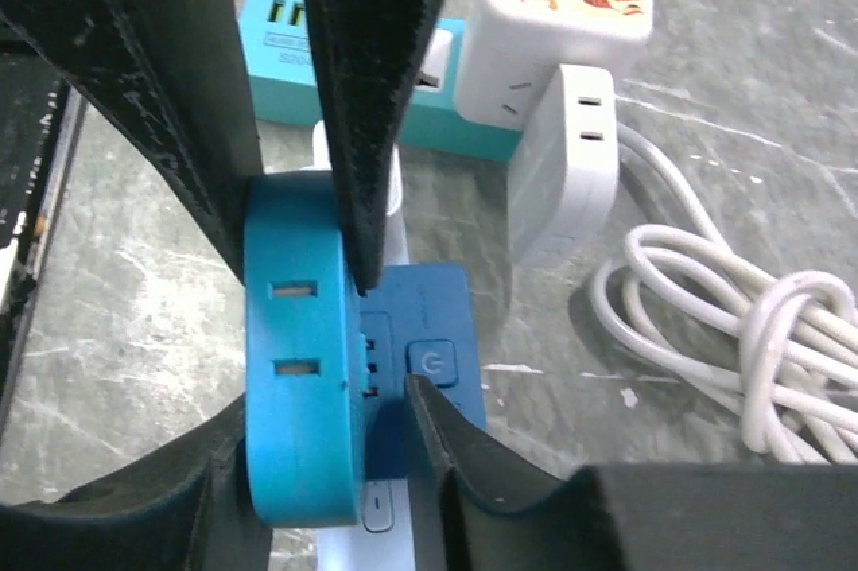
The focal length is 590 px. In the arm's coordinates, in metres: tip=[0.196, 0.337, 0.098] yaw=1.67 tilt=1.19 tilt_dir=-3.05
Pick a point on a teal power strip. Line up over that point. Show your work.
Teal power strip: pixel (284, 82)
Spot straight below the gripper: (346, 389)
Offset right in the picture ~ -0.030 m
Offset up in the picture ~ 0.147 m
Picture right, in the arm's axes = (cos(yaw), sin(yaw)) = (cos(1.67), sin(1.67)) = (-0.099, 0.995)
Picture up, in the arm's axes = (-sin(yaw), cos(yaw)) = (-0.995, -0.099)
Move = offset right * picture right + offset up * picture up = -0.030 * (-0.099, 0.995) + 0.147 * (-0.995, -0.099) = (-0.143, -0.044) m
Goal = tip + move = (0.196, 0.337) + (-0.143, -0.044) = (0.053, 0.293) m
Length of the move = sqrt((-0.143)**2 + (-0.044)**2) = 0.150 m
Already lined up (within 0.02 m)? 0.150 >= 0.02, so no
